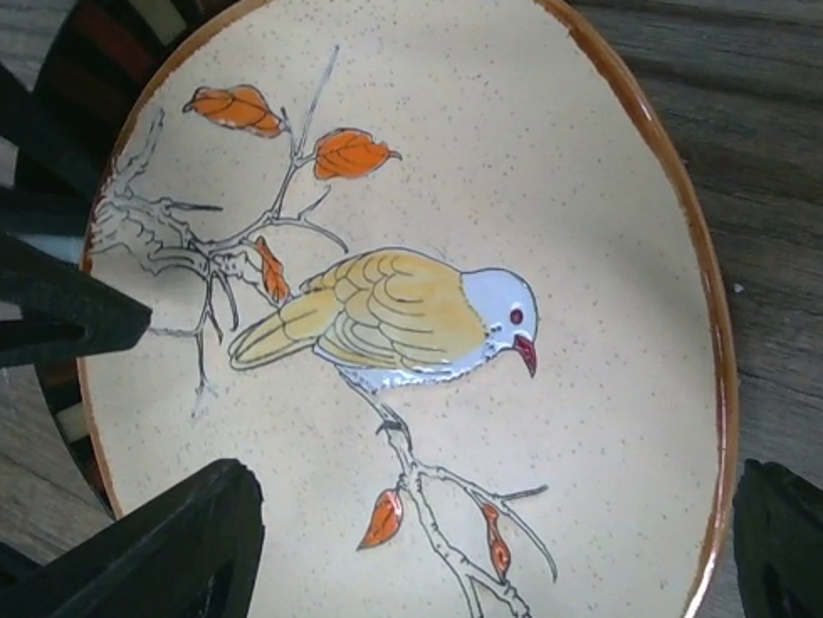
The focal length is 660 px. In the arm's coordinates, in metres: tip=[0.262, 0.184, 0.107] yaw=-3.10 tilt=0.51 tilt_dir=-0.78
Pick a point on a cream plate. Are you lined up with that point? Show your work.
Cream plate: at (398, 210)
Going straight down, the gripper lands at: (603, 384)
Error right in the image ≈ -0.062 m
Error up in the image ≈ 0.044 m
Image right, in the arm's axes = (cos(yaw), sin(yaw)) = (cos(-3.10), sin(-3.10)) = (-0.999, -0.042)
Image up, in the arm's axes = (-sin(yaw), cos(yaw)) = (0.042, -0.999)
Move = error right × image right + error up × image up = -0.062 × (-0.999, -0.042) + 0.044 × (0.042, -0.999) = (0.064, -0.041) m
Goal = tip + move = (0.262, 0.184) + (0.064, -0.041) = (0.326, 0.143) m
Distance to move = √(0.064² + (-0.041)²) = 0.076 m
Lined up (within 0.02 m)? 0.076 ≥ 0.02, so no
